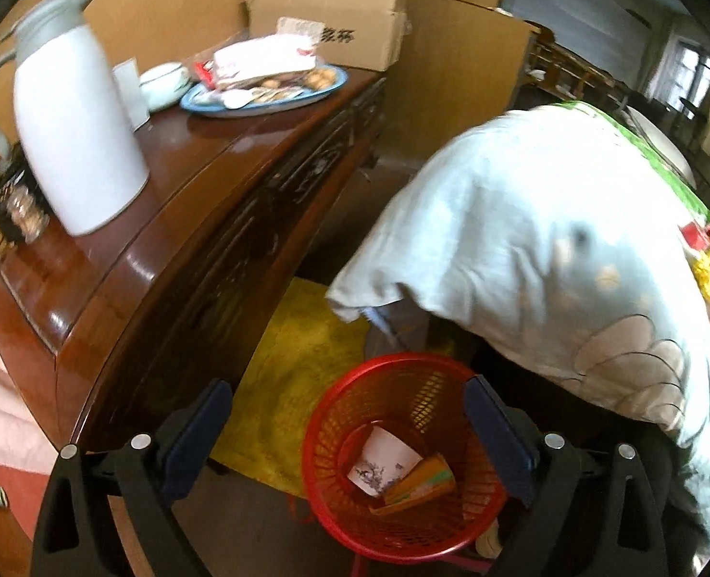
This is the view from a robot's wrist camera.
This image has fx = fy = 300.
Please determine how far apart point (401, 179) and point (246, 475) are. I need it in m. Answer in JSON.
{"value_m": 1.00}
Depth to point (246, 475), please. I need it in m. Answer in JSON.
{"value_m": 0.35}
Which lies at a shorter distance from the camera: point (494, 416) or point (387, 330)? Answer in JSON.
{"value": "point (494, 416)"}
